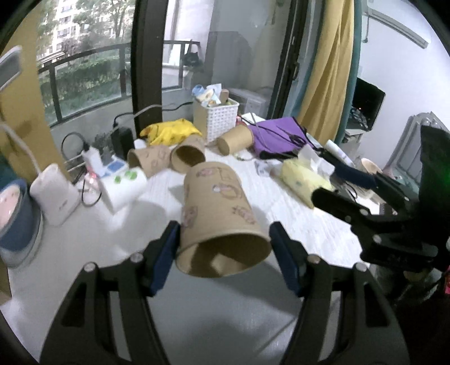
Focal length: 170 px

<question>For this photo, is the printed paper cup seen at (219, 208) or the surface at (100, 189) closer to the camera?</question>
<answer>The printed paper cup seen at (219, 208).</answer>
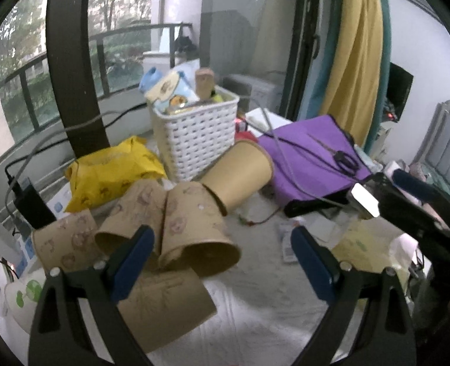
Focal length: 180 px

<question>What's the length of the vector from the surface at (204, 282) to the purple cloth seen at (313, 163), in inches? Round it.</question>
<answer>~9 inches.</answer>
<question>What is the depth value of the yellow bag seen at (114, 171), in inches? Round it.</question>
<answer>~7 inches.</answer>
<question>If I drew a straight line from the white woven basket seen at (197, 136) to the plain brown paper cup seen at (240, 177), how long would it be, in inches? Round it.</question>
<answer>~3 inches.</answer>
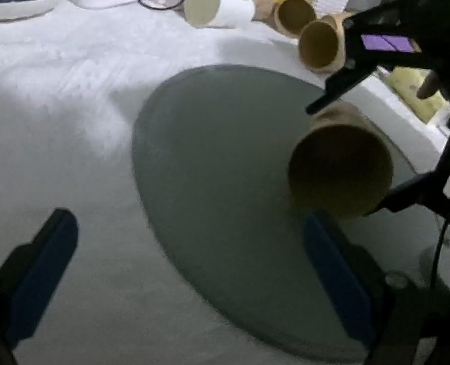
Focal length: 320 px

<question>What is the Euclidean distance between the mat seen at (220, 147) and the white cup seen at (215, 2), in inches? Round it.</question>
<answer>~9 inches.</answer>
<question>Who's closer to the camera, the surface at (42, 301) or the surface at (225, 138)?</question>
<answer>The surface at (42, 301).</answer>
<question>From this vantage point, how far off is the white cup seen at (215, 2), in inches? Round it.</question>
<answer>~14 inches.</answer>
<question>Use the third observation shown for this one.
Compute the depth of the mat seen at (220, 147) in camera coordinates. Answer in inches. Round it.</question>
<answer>~9 inches.</answer>
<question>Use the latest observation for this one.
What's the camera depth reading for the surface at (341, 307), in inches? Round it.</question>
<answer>~3 inches.</answer>
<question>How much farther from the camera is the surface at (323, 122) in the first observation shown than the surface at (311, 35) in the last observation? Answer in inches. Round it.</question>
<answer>19 inches.</answer>
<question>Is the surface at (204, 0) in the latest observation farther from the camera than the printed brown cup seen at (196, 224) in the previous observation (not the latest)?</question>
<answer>Yes.</answer>
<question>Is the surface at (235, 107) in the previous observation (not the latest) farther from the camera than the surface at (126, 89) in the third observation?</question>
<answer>No.</answer>
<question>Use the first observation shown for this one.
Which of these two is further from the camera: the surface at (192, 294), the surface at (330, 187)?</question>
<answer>The surface at (330, 187).</answer>
